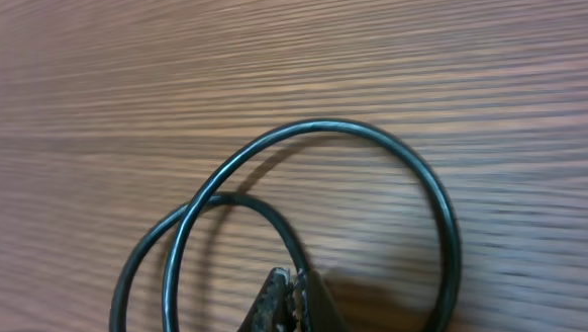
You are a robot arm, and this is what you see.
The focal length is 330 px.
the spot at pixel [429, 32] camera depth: 13.4 cm
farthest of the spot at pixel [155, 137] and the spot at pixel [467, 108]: The spot at pixel [155, 137]
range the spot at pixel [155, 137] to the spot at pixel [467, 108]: 14.3 cm
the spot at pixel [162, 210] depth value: 14.8 cm
